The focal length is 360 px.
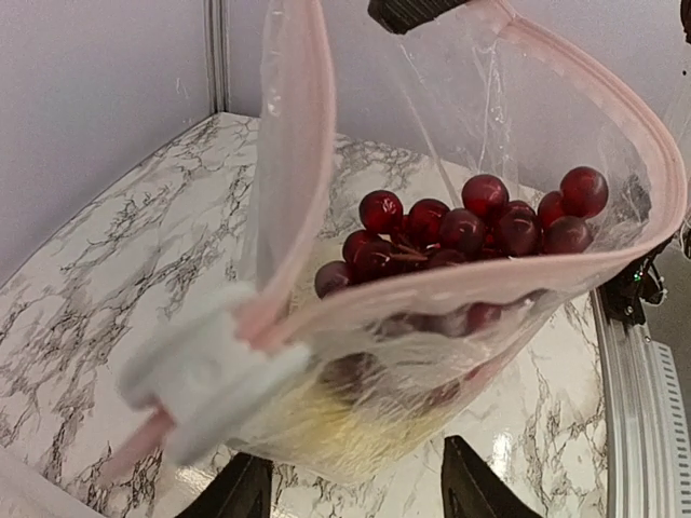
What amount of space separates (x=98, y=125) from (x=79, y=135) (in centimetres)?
3.9

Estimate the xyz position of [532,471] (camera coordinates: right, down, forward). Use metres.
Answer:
(0.153, 0.174, 0.250)

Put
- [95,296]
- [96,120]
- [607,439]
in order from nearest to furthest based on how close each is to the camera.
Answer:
[607,439] < [95,296] < [96,120]

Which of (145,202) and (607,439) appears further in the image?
(145,202)

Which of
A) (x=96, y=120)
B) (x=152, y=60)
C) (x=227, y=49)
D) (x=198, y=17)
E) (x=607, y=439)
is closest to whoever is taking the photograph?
(x=607, y=439)

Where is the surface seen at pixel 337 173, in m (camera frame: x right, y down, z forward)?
(-0.022, -0.141, 0.540)

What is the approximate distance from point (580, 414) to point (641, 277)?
256 mm

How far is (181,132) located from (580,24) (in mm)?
735

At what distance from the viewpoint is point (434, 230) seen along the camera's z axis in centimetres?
14.6

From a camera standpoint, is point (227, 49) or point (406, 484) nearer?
point (406, 484)

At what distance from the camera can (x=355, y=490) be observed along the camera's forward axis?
0.237 meters

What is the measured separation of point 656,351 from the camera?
0.348 meters

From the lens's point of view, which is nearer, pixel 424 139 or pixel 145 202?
pixel 145 202

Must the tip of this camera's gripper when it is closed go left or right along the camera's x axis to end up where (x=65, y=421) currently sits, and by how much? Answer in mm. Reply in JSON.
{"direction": "left", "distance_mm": 253}

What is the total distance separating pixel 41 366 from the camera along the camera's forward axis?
0.856ft

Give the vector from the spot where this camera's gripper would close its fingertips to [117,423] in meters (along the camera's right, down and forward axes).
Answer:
(-0.199, 0.079, 0.151)

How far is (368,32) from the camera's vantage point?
529 millimetres

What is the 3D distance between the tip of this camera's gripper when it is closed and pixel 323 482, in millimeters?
184

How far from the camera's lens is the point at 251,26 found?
0.574 metres

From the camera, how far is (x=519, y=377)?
0.318 m

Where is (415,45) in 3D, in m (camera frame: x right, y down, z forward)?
(0.104, -0.365, 0.523)

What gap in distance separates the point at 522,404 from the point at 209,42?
77.5 cm

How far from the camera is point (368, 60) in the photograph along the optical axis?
56.3 centimetres

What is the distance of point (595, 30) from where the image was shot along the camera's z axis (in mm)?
402

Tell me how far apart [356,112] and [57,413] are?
2.083ft

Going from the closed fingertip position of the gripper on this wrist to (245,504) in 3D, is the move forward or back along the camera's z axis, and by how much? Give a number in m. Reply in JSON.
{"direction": "back", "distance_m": 0.023}

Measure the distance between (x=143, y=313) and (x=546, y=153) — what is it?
2.131 feet
